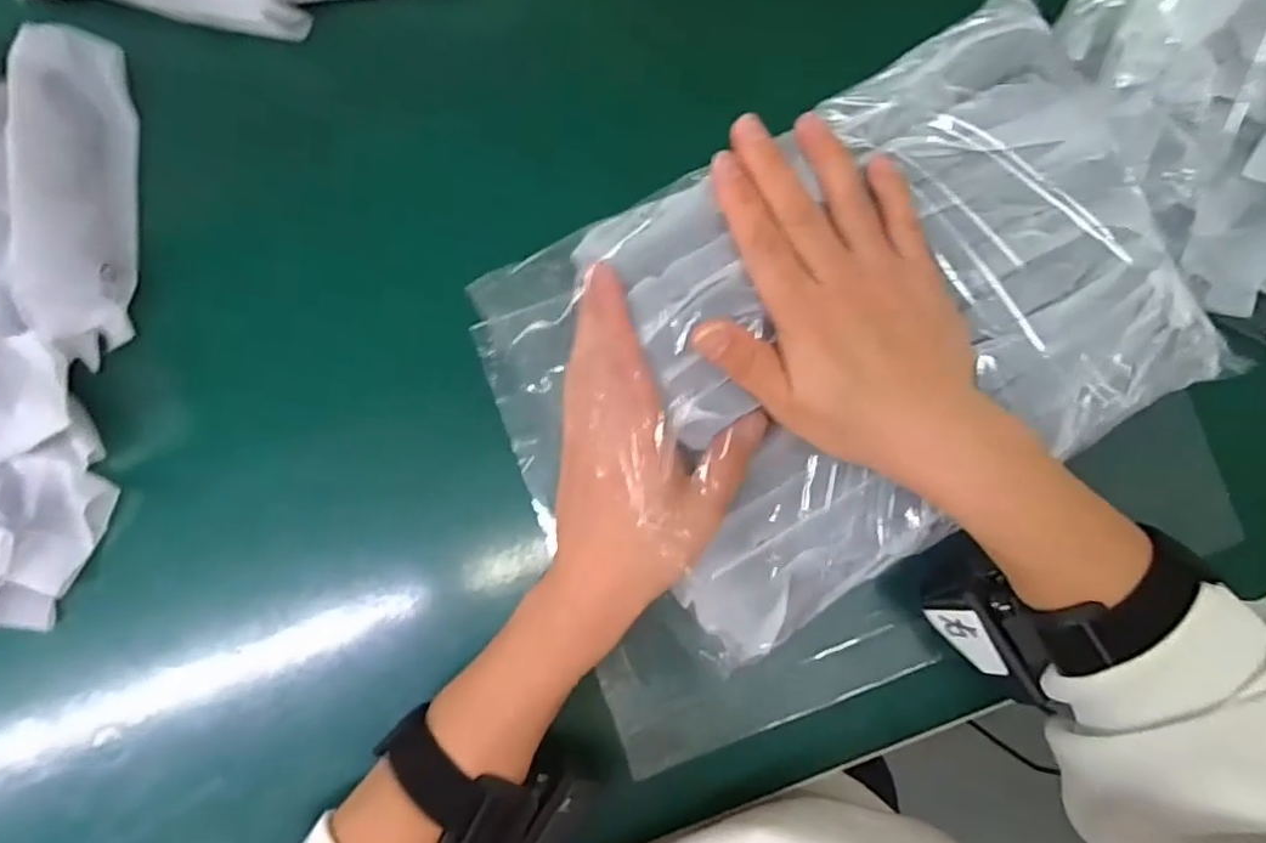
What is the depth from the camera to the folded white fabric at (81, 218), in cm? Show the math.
Edge pixels: (73, 29), (73, 361)
Actual size across the line of sight ≈ 16.4 cm
Size in pixels = 361 - 29 = 332 px
Focal length ≈ 680 px
Distance from the camera = focal length × actual size / size in pixels = 680 × 16.4 / 332 = 33.6 cm
